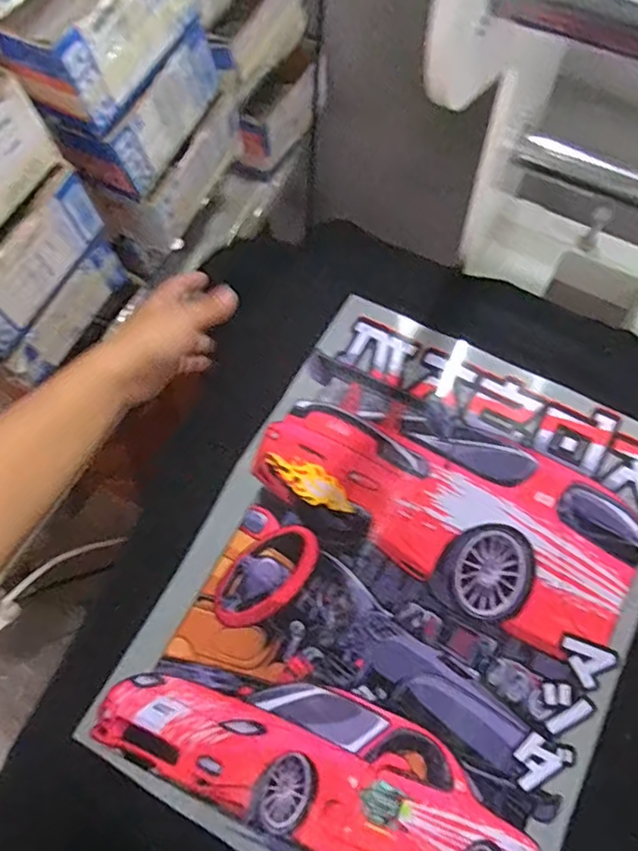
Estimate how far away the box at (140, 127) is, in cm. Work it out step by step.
Endpoints: (65, 158), (215, 63)
Physical size: about 16.0 cm
Size in pixels = sqrt((215 - 65)^2 + (158 - 63)^2) = 178 px
Focal length: about 600 px
Depth = focal length * physical size / size in pixels = 600 * 16.0 / 178 = 53.9 cm
